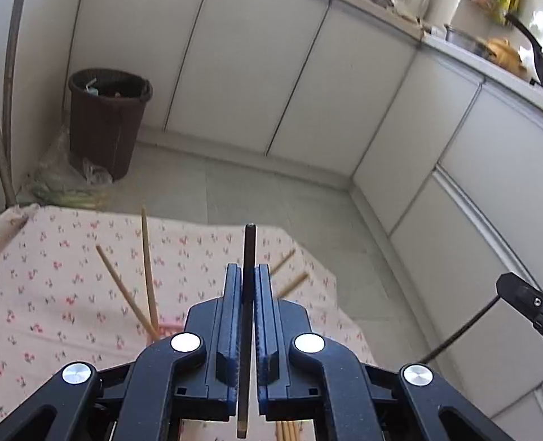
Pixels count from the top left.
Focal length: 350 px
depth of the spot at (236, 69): 1094 millimetres
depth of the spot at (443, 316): 909 millimetres
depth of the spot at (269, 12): 979 millimetres
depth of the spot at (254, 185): 1308 millimetres
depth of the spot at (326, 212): 1361 millimetres
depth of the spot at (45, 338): 347 millimetres
